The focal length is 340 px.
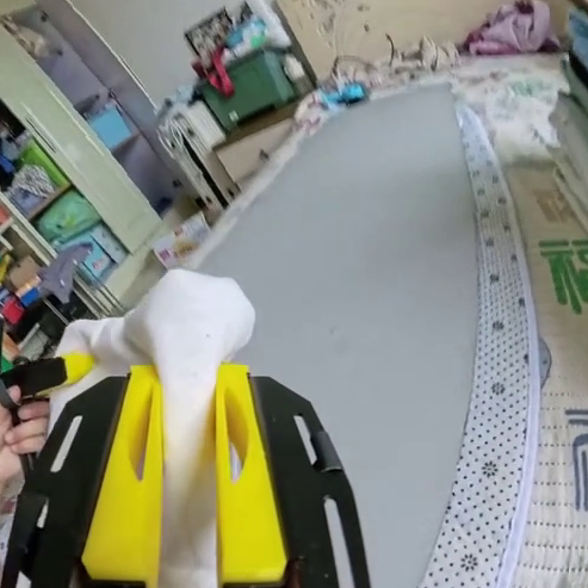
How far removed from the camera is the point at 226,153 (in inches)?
75.91

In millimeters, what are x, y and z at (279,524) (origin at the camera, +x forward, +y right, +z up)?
(61, 0, -47)

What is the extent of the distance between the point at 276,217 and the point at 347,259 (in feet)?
0.914

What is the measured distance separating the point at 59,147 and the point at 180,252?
1207mm

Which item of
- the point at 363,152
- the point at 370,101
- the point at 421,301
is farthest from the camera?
the point at 370,101

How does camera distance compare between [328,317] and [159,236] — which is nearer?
[328,317]

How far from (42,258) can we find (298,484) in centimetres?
240.8

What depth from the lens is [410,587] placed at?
16.4cm

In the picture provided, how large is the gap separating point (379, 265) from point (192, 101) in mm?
2059

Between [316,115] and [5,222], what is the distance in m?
1.924

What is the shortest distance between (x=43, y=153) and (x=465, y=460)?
2.702 metres

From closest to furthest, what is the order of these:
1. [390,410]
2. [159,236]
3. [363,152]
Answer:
[390,410] → [363,152] → [159,236]

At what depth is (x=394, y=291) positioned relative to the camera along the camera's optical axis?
385 mm

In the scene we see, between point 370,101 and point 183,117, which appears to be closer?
point 370,101

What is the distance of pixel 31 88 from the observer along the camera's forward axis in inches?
68.37

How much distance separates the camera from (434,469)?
22.4 centimetres

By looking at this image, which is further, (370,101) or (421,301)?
(370,101)

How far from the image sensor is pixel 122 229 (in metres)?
2.380

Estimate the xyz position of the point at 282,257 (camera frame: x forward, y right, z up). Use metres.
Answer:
(0.563, -0.018, 0.060)

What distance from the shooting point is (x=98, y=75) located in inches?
88.41

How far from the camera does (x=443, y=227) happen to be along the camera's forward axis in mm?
452

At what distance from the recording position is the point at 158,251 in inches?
86.79

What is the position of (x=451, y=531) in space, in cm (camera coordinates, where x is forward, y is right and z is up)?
(18.7, 12.0, -14.7)
